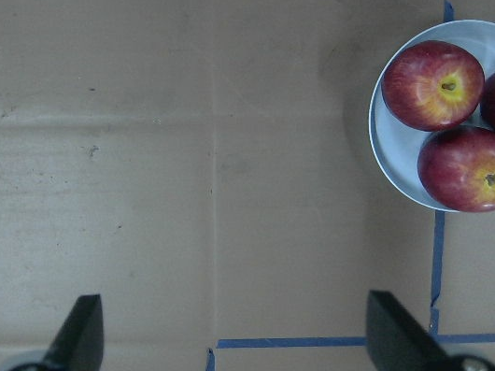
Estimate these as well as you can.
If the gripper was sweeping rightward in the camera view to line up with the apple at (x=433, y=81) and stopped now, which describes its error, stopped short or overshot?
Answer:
Stopped short.
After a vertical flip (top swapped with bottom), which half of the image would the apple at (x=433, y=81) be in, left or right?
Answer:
Right.
